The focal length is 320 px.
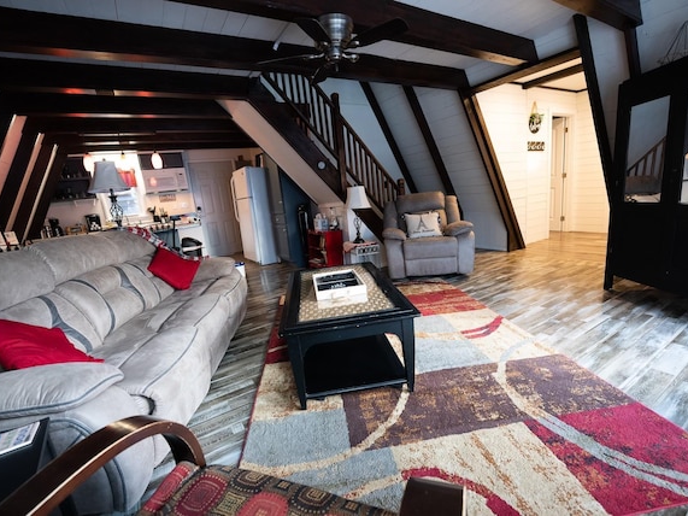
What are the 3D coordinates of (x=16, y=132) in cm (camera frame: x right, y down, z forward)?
(-393, -151, 368)

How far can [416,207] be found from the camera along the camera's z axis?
419 centimetres

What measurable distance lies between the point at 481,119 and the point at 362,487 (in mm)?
4267

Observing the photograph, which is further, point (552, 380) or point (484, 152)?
point (484, 152)

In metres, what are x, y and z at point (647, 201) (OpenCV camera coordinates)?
(2.48, -0.46, 2.65)

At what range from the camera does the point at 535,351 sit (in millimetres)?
2078

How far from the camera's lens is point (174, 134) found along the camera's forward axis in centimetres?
563

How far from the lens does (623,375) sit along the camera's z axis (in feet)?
5.89

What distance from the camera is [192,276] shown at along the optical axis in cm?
277

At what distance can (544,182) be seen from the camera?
207 inches

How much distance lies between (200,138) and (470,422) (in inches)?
243

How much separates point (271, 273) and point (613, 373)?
4.16 meters

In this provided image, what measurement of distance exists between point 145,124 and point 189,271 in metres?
3.22

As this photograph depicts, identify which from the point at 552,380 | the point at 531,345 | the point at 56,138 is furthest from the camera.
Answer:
the point at 56,138

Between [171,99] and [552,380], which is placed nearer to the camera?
[552,380]

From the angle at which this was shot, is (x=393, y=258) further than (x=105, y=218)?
No

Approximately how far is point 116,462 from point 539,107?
6350 millimetres

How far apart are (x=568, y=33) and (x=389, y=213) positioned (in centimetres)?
244

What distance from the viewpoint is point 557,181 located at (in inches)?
236

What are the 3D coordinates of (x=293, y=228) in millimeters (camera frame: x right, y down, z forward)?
(-865, -502, 5343)

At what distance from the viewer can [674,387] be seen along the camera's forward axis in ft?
5.51

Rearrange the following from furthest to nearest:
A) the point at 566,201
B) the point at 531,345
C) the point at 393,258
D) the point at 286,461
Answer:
the point at 566,201 > the point at 393,258 > the point at 531,345 > the point at 286,461

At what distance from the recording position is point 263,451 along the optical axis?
1.43 meters
